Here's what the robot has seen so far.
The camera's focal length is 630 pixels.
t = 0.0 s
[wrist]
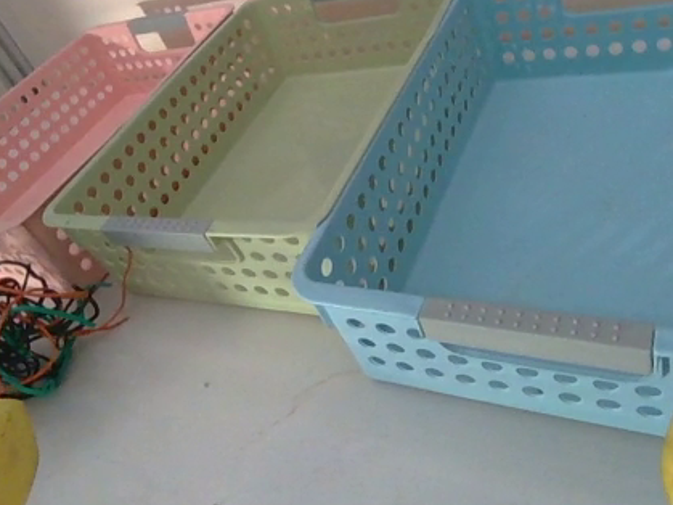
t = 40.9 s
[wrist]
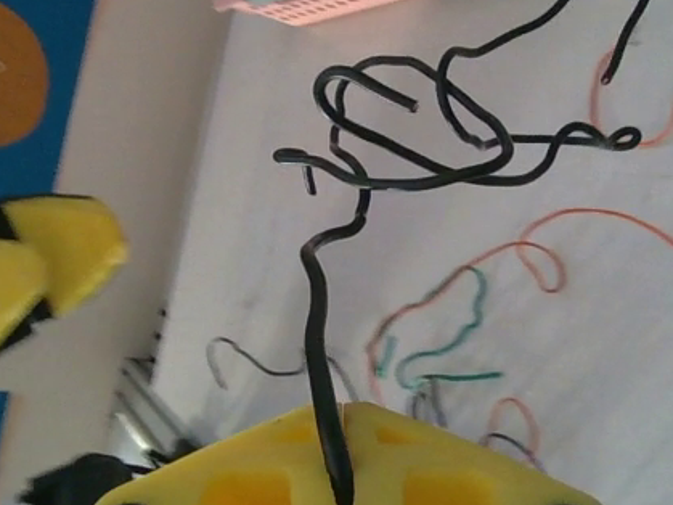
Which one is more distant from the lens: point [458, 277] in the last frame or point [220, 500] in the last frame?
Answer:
Point [458, 277] in the last frame.
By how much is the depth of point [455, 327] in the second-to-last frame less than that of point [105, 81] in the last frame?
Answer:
511 mm.
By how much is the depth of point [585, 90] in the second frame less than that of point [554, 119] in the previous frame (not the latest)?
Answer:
95 mm.
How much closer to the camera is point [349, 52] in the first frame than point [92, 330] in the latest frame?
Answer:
246 mm.
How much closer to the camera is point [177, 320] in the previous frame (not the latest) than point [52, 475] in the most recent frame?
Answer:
82 mm.
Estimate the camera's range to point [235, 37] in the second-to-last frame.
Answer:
534 mm.
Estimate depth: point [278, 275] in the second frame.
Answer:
543 mm.
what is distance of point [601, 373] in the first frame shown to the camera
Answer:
228 mm.
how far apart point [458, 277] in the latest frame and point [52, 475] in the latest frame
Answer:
348 mm.
